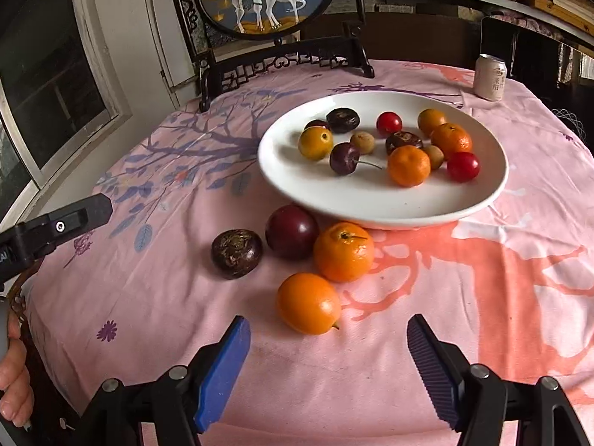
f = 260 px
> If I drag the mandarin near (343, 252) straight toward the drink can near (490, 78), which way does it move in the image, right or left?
right
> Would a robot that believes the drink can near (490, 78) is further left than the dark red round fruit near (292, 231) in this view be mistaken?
yes
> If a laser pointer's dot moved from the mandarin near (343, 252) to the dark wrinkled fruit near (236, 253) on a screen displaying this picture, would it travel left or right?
left
